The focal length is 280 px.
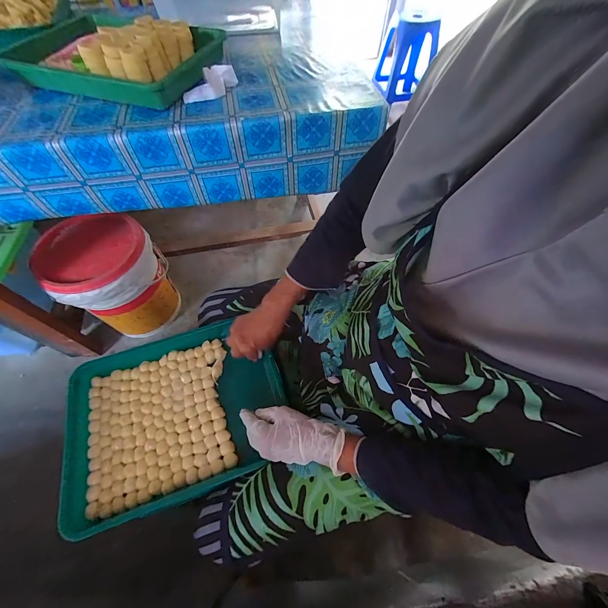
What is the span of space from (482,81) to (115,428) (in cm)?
63.8

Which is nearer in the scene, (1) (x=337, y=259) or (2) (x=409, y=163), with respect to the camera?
(2) (x=409, y=163)

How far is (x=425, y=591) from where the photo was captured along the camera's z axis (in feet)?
1.394

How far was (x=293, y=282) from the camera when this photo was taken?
17.83 inches

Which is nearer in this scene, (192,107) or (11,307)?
(192,107)

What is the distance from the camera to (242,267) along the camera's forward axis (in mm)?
1216

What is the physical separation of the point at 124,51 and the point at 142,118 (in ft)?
0.333

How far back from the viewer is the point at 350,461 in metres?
0.356

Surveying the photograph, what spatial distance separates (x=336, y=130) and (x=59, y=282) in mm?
802

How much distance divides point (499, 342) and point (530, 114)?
0.446 ft

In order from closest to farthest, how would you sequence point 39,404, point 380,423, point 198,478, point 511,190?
point 511,190 < point 380,423 < point 198,478 < point 39,404

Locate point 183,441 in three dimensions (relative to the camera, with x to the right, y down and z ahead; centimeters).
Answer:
(-20.4, 23.4, 46.7)

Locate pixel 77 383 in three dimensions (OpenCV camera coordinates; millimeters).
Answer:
(-409, 143, 499)

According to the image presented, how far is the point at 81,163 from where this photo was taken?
46.1cm

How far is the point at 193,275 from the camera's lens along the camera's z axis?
1.162 meters

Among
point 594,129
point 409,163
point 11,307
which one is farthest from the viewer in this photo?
point 11,307

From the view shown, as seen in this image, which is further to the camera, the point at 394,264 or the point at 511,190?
the point at 394,264

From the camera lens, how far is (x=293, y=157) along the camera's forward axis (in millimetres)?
529

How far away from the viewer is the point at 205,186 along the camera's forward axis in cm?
53.8

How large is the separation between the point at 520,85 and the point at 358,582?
2.254 feet

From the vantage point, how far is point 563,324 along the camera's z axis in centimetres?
15.6

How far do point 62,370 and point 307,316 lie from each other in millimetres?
1046

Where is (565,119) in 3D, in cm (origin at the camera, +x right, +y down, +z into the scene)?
(12.0, -8.5, 12.7)
